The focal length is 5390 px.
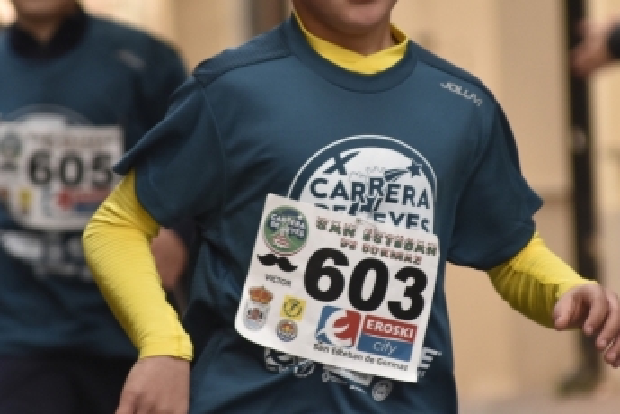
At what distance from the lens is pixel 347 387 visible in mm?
8247

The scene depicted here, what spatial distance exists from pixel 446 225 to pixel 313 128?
1.06ft

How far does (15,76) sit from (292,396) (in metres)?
4.50

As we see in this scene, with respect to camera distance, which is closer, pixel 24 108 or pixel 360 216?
pixel 360 216

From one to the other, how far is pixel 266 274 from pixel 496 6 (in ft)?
67.3

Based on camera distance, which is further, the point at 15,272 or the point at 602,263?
the point at 602,263

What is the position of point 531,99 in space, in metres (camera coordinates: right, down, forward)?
(1.18, -0.57, 28.69)

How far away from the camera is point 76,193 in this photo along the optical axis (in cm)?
1228

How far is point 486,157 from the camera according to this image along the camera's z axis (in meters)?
8.59

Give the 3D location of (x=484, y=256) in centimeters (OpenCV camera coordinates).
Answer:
(28, 8, 857)

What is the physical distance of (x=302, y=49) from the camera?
8.35m

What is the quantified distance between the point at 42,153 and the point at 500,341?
639 inches

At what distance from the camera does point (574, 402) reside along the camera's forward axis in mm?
25839

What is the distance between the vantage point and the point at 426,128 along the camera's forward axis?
27.4 ft

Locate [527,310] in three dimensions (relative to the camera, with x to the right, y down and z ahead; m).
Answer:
(0.34, 0.16, 8.55)

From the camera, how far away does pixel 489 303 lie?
93.6 ft

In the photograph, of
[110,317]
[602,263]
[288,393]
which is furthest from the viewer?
[602,263]

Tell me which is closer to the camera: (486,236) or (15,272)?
(486,236)

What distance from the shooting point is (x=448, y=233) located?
8.44m

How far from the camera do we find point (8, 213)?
1242cm

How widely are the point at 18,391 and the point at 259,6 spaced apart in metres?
37.8

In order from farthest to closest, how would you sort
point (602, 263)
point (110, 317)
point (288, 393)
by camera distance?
point (602, 263), point (110, 317), point (288, 393)

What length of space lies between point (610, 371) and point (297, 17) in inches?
747
